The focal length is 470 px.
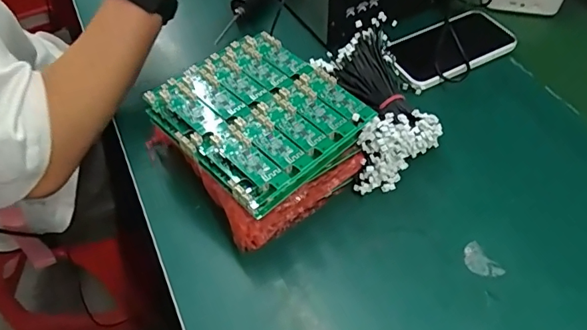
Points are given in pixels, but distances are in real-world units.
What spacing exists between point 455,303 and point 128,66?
14.63 inches

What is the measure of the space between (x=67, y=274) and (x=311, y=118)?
87.6 centimetres

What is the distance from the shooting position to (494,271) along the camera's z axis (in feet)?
1.26

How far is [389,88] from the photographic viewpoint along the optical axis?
0.46m

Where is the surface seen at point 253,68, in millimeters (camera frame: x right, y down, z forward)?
(-35, -85, 417)

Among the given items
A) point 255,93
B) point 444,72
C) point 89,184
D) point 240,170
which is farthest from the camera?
point 89,184

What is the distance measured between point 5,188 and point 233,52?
24.1 centimetres

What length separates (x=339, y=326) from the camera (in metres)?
0.36

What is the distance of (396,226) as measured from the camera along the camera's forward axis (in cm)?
41.8

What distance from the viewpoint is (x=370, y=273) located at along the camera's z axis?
0.39m

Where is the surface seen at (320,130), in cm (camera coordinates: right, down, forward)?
(2.2, -2.8, 37.8)

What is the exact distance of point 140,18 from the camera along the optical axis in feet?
1.47

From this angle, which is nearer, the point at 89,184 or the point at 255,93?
the point at 255,93

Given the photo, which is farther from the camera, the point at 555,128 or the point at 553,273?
the point at 555,128

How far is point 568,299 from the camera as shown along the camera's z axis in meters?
0.36

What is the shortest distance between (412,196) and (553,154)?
147 mm

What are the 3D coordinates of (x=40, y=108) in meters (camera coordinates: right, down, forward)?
(-0.216, -0.049, 0.403)

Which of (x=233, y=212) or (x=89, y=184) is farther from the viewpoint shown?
(x=89, y=184)

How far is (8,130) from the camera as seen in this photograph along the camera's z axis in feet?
1.29

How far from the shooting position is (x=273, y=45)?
43.3 cm

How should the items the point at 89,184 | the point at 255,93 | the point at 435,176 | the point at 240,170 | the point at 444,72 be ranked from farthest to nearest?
1. the point at 89,184
2. the point at 444,72
3. the point at 435,176
4. the point at 255,93
5. the point at 240,170

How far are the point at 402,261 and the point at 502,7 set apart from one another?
1.331 feet

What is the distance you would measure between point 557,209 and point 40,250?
0.68 metres
